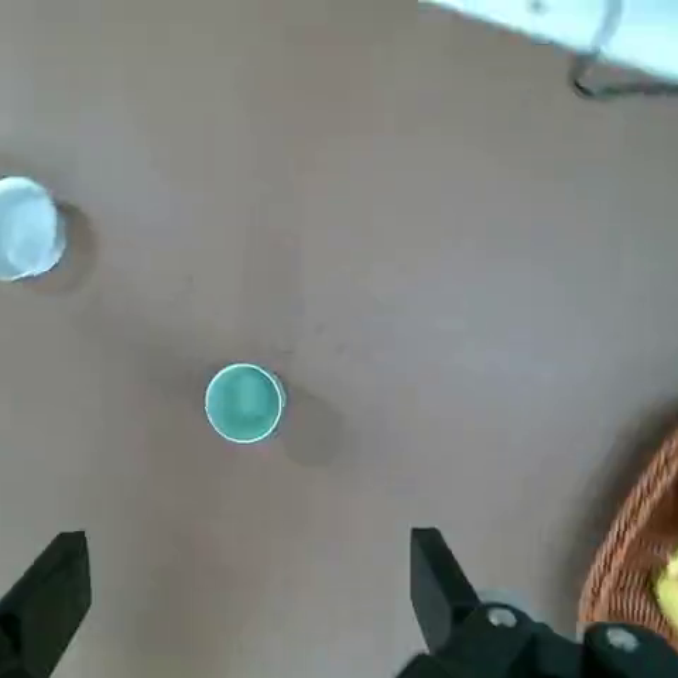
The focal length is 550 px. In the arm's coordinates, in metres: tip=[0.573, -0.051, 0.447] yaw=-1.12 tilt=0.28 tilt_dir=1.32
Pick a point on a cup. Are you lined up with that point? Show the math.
Cup: at (243, 401)
Spot straight below the gripper: (367, 417)
Error right in the picture ≈ -0.133 m
Error up in the picture ≈ 0.017 m
Picture right, in the arm's axes = (cos(yaw), sin(yaw)) = (cos(-1.12), sin(-1.12)) = (0.436, -0.900)
Picture up, in the arm's axes = (-sin(yaw), cos(yaw)) = (0.900, 0.436)
Move = error right · picture right + error up · picture up = -0.133 · (0.436, -0.900) + 0.017 · (0.900, 0.436) = (-0.043, 0.127) m
New position = tip + move = (0.573, -0.051) + (-0.043, 0.127) = (0.530, 0.076) m
Length of the move = √((-0.043)² + 0.127²) = 0.134 m
Lined up (within 0.02 m)? 0.134 ≥ 0.02, so no
